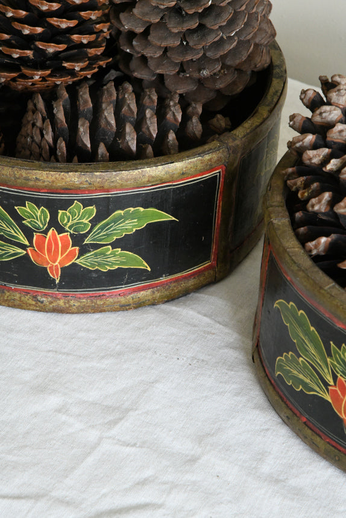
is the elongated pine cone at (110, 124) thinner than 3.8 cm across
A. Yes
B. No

B

